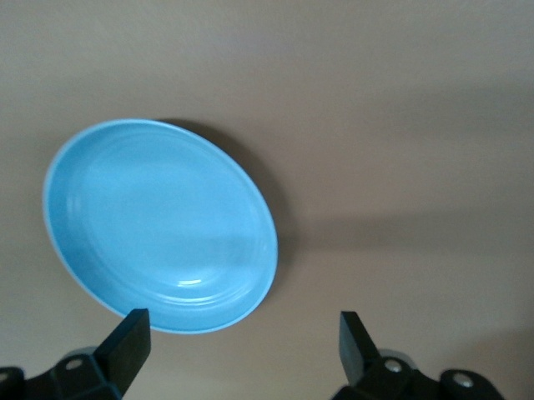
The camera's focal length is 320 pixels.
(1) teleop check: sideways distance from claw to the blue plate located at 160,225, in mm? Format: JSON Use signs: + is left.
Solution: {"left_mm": 82}
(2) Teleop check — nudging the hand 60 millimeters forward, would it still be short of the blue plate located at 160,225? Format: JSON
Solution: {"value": true}
